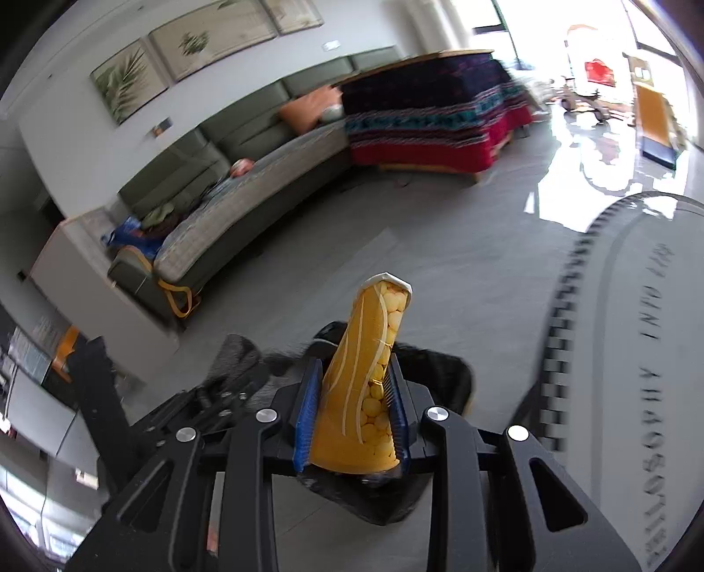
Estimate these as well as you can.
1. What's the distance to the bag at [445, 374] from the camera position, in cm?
About 45.7 cm.
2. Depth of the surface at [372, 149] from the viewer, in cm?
Depth: 143.1 cm.
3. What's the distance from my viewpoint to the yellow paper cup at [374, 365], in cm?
10.7 cm, roughly.
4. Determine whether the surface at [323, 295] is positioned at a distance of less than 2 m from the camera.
yes
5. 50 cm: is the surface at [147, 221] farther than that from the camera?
yes
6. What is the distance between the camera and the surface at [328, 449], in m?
Roughly 0.095 m from the viewpoint.
